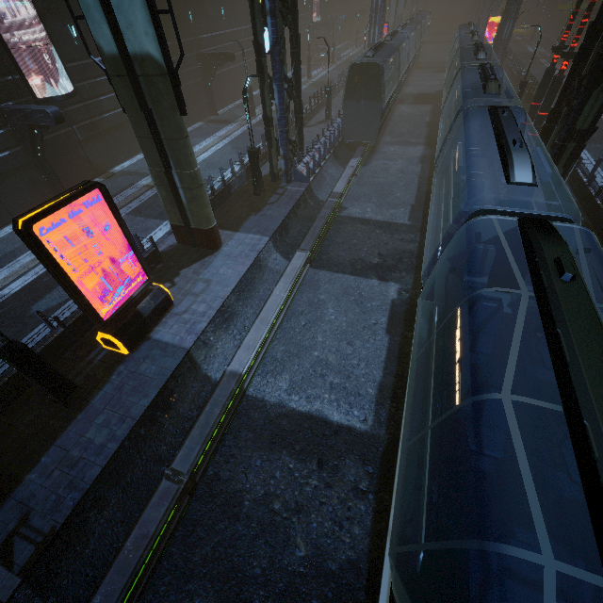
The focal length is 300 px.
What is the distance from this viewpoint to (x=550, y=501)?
4.09m

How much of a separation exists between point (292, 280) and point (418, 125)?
966 inches

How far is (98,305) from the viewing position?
11.1 m

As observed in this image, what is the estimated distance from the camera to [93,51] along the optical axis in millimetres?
19109

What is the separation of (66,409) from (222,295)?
591 cm

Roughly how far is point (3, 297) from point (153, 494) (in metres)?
11.2

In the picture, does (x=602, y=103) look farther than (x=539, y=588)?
Yes

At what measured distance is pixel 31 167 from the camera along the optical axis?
1725 cm

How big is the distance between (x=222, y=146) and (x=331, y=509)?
978 inches

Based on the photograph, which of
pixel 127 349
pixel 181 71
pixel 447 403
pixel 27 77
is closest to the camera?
pixel 447 403

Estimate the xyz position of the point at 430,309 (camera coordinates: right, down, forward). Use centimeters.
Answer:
(341, 21, 799)

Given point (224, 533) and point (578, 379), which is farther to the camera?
point (224, 533)

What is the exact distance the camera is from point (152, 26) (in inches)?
337

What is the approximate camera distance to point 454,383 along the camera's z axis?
20.5ft

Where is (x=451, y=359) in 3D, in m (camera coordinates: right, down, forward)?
(3.82, 1.47, 7.66)

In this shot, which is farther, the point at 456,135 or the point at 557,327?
the point at 456,135

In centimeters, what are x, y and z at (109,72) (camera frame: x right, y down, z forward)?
(-613, -733, 963)

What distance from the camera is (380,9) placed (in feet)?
109

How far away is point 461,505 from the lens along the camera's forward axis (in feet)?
17.1

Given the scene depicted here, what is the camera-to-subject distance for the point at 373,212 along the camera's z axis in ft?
58.0

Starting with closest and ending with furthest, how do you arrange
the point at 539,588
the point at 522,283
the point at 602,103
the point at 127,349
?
the point at 539,588 → the point at 522,283 → the point at 127,349 → the point at 602,103

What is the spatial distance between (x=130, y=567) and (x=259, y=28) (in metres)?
19.5

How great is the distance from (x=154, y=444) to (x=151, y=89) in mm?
10866
